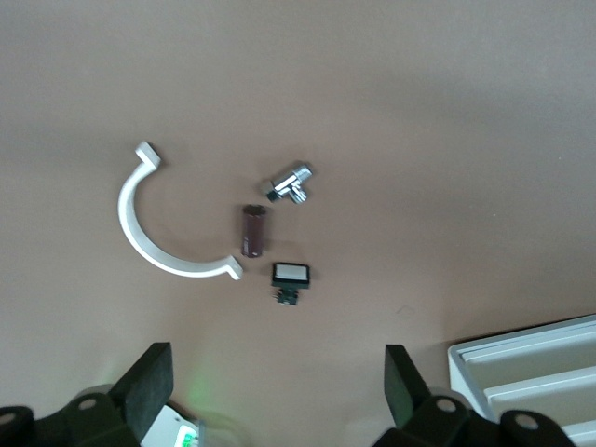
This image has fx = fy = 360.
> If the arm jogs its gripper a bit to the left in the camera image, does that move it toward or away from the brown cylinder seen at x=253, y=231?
toward
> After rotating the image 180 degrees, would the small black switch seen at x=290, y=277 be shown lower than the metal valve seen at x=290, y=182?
no
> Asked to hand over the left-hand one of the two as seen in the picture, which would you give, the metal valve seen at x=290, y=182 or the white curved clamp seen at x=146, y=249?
the white curved clamp
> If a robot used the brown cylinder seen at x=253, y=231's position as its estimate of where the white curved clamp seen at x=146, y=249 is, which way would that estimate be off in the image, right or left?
right
